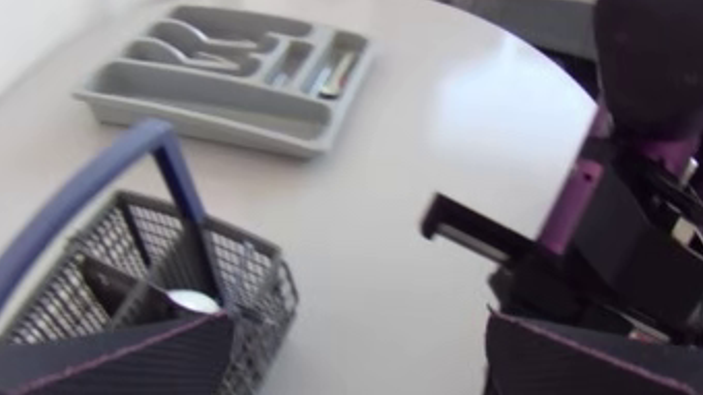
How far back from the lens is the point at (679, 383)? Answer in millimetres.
around 44mm

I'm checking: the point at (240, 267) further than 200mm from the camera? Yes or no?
yes

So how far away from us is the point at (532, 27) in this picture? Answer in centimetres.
around 214.8cm

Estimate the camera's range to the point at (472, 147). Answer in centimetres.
around 57.2cm

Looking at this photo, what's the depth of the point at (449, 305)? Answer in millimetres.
around 416mm

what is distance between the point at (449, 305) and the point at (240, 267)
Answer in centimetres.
around 19.7cm

